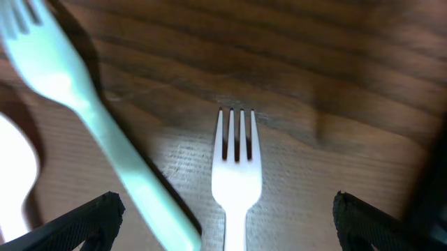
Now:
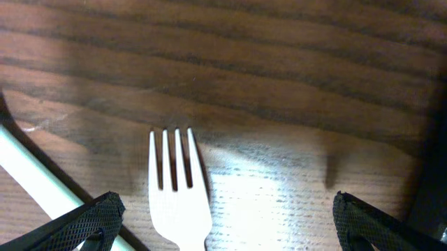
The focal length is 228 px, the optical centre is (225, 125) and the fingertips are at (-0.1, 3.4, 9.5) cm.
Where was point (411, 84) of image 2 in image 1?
[434, 92]
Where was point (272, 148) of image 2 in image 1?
[316, 134]
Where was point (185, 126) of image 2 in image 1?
[249, 108]
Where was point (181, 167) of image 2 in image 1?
[242, 144]
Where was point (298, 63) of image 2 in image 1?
[350, 66]
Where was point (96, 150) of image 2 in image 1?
[171, 123]
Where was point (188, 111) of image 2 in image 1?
[253, 96]
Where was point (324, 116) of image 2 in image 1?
[361, 111]
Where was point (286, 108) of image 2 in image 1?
[332, 101]
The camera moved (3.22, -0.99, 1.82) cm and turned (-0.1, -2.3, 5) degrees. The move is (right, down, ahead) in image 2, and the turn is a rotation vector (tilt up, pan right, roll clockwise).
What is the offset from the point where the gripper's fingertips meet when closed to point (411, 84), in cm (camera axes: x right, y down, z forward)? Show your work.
In image 1: (434, 92)
Lens distortion: small
With the camera's turn undone = (434, 92) rotated by (0.1, 2.3, -5) degrees = (448, 71)
Disparity in x = 448 − 411 = 37 px
Pixels from centre = 448 − 225 = 223 px
Depth = (focal length × move right − pixels from centre × move ahead) / disparity = (228 × 3.22 − 223 × 1.82) / 37 = (734.16 − 405.86) / 37 = 328.3 / 37 = 8.9 cm
Right of the camera ≈ 7.4 cm
Down from the camera ≈ -1.6 cm
Offset = (right, down, depth) − fingertips = (7.4, -1.6, 8.9) − (-0.1, 3.4, 9.5) = (7.5, -5.0, -0.6) cm
Between the fingers? no
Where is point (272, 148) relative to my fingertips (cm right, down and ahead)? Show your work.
In image 1: (316, 134)
Lens distortion: small
With the camera's turn undone = (316, 134) rotated by (0.1, 2.3, -5) degrees = (327, 125)
Disparity in x = 327 − 272 = 55 px
Pixels from centre = 327 − 225 = 102 px
Depth = (focal length × move right − pixels from centre × move ahead) / disparity = (228 × 3.22 − 102 × 1.82) / 55 = (734.16 − 185.64) / 55 = 548.52 / 55 = 10.0 cm
Right of the camera = (x − centre x) × depth / focal length = (272 − 225) × 10.0 / 228 = 2.1 cm
Down from the camera = (y − centre y) × depth / focal length = (148 − 125) × 10.0 / 228 = 1.0 cm
Offset = (right, down, depth) − fingertips = (2.1, 1.0, 10.0) − (-0.1, 3.4, 9.5) = (2.2, -2.4, 0.5) cm
Between the fingers? no
